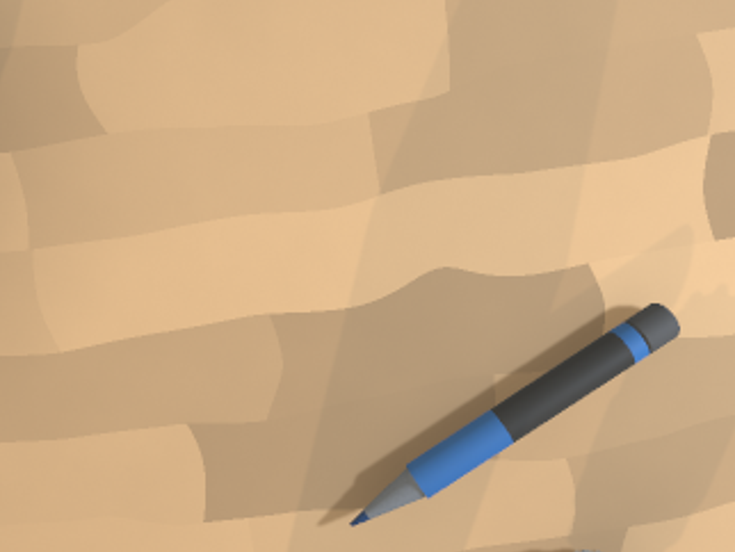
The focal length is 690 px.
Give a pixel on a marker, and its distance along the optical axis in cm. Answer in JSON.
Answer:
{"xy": [528, 409], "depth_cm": 19.7}

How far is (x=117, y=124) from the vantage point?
0.191 metres

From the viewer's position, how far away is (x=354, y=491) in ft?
0.666

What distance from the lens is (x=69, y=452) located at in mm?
192

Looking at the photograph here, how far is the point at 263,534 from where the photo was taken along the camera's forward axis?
0.200 m

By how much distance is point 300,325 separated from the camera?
19.9 centimetres

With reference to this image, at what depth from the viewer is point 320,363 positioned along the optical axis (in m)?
0.200

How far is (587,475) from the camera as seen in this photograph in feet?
0.695
